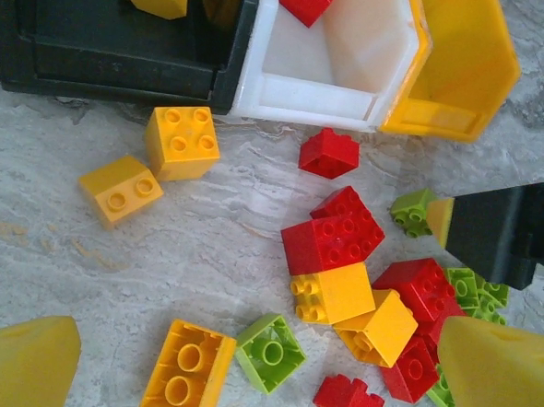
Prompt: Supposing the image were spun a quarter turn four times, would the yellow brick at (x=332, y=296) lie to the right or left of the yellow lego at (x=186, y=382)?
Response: right

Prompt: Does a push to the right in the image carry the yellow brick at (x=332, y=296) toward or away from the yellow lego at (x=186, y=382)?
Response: away from

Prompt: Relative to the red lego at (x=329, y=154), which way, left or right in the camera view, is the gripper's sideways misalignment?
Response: left

